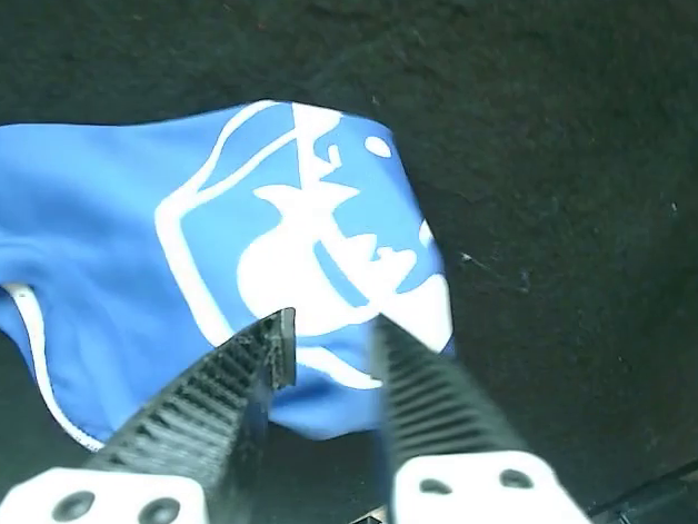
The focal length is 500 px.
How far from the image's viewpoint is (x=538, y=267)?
0.230m

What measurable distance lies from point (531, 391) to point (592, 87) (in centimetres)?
13.7

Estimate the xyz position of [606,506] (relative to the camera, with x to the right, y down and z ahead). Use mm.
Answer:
(120, 114, 241)

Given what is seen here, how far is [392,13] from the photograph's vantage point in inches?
8.67

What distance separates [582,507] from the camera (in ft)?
0.792

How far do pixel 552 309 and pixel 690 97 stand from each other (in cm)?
10.8

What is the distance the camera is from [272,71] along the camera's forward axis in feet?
0.742

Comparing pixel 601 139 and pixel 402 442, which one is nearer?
pixel 402 442

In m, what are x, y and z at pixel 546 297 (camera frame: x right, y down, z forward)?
(0.089, 0.016, 0.231)

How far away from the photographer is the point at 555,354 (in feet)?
0.768

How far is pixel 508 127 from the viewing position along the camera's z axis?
22.3 centimetres

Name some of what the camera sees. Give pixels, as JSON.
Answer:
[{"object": "white printed emblem", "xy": [316, 245]}]

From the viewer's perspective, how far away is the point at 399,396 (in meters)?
0.098

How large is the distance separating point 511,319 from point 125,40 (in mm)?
218

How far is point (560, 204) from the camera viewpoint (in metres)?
0.226

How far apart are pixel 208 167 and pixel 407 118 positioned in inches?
3.55

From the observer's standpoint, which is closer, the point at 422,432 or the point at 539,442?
the point at 422,432
